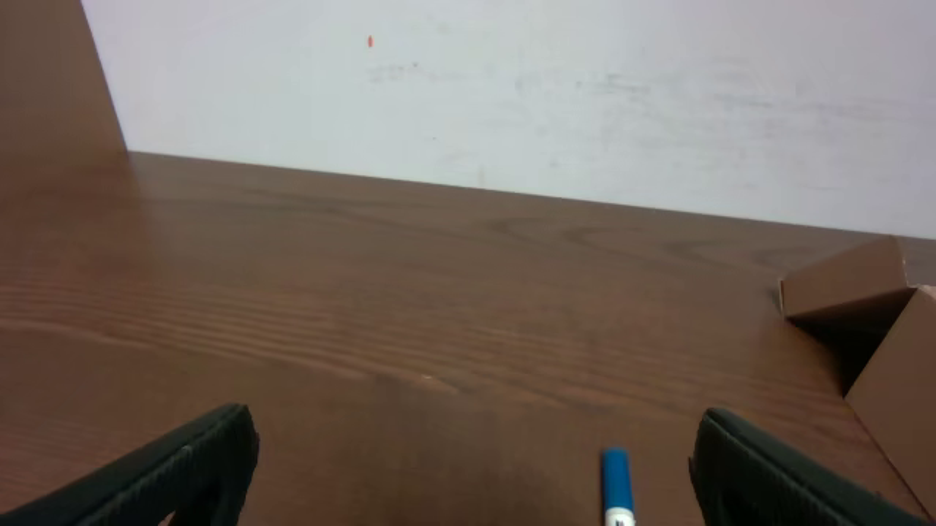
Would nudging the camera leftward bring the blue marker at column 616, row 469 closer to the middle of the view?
no
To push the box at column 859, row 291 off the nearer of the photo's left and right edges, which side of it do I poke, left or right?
left
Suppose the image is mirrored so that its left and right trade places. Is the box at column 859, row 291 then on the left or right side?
left
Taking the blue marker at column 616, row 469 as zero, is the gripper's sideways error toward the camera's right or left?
left
